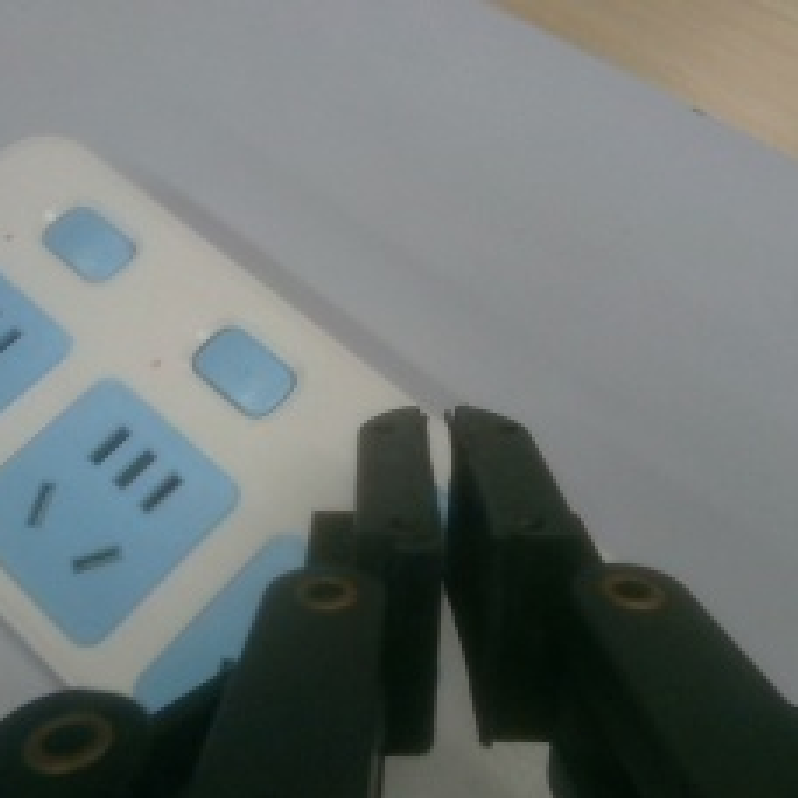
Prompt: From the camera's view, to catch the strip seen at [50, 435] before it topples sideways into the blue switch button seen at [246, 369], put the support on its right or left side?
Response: right

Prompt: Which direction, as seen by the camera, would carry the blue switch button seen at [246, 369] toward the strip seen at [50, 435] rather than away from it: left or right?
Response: left

